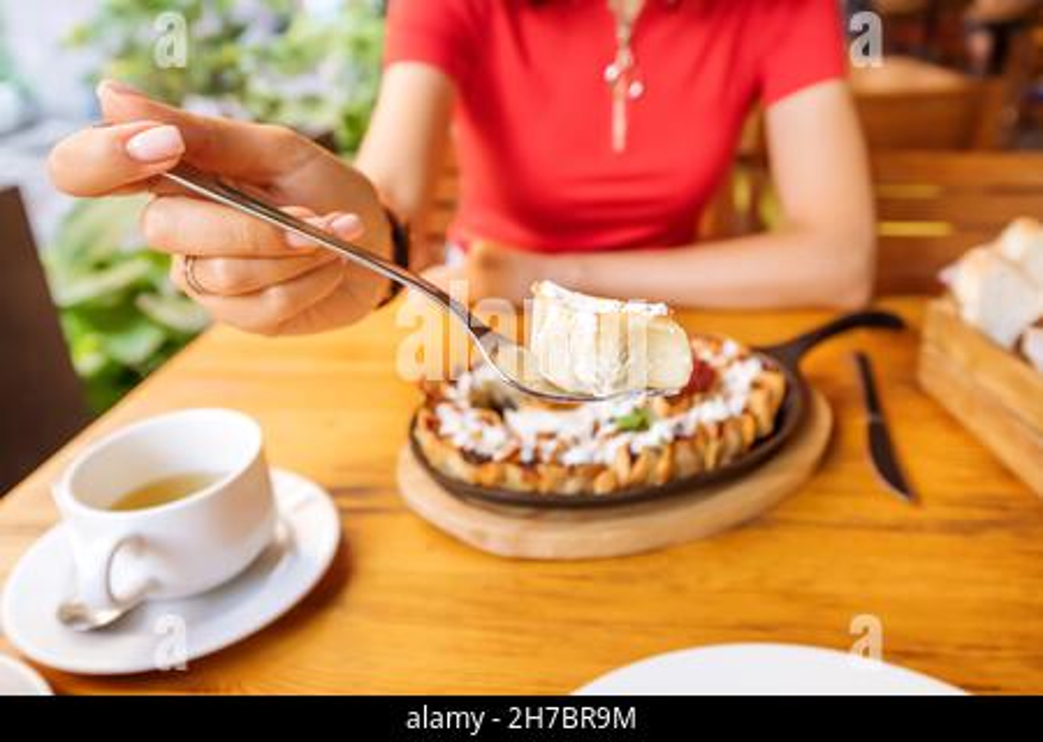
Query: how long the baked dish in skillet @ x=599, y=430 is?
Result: Along its longest axis, the baked dish in skillet @ x=599, y=430 measures 204 mm.
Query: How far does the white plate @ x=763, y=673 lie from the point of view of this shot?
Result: The white plate @ x=763, y=673 appears at a camera distance of 555 mm.
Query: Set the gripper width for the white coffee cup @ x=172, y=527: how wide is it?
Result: For the white coffee cup @ x=172, y=527, the width is 87 mm.
